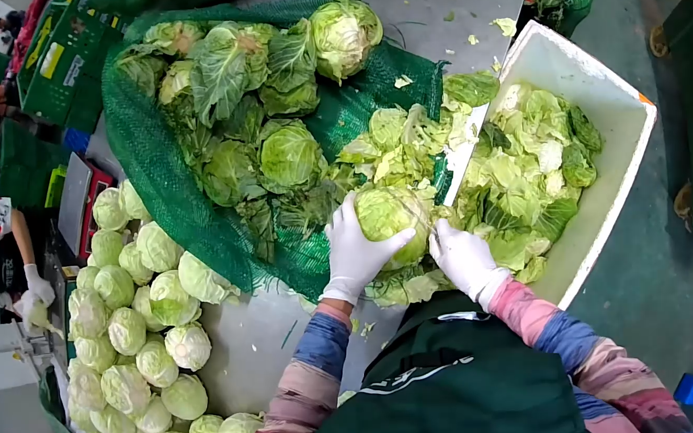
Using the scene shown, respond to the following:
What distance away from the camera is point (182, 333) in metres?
0.65

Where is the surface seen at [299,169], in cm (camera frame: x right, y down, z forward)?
(-8.4, -8.1, 56.1)

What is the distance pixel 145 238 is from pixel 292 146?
43.6cm

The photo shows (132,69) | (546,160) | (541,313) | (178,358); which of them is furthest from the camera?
(546,160)

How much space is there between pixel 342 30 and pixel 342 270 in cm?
40.9

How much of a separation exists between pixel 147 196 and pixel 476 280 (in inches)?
22.73

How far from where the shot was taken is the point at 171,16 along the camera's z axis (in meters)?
0.50

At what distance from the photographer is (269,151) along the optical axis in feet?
1.86

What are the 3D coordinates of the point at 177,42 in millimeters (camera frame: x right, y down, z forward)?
(-369, -340, 529)

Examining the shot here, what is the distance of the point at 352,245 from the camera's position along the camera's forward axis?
0.45 m

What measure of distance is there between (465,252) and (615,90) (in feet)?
2.21

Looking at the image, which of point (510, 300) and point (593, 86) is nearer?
point (510, 300)

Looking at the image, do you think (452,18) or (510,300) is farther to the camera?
(452,18)

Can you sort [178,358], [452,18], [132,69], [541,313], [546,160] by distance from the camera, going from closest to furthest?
[541,313], [132,69], [452,18], [178,358], [546,160]

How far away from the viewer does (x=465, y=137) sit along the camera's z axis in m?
0.56

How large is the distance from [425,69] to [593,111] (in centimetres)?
64.2

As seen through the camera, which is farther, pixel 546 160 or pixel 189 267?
pixel 546 160

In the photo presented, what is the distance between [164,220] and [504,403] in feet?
1.94

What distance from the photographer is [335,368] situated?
394 millimetres

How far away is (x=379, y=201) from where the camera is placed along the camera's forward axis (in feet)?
1.54

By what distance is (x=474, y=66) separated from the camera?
565 millimetres

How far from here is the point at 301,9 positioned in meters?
0.56

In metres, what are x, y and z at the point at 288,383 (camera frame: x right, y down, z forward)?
(-0.080, 0.210, 0.362)
